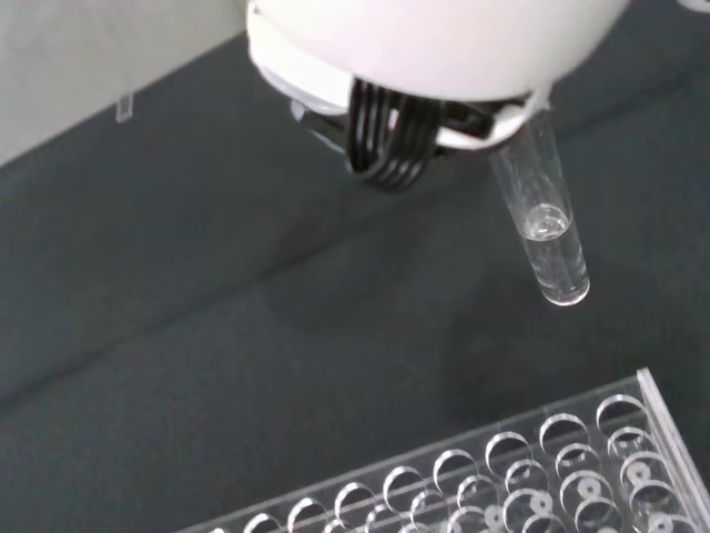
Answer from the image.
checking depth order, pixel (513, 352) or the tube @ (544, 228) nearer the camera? Should be the tube @ (544, 228).
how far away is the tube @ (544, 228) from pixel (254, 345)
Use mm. Approximately 247 millimetres.
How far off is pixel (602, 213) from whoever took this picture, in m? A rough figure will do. About 0.42 metres from the camera.
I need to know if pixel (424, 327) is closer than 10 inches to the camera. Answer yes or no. no
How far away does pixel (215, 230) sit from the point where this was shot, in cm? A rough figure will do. Roughly 56 centimetres from the viewpoint.
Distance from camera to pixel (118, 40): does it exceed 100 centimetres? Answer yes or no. no
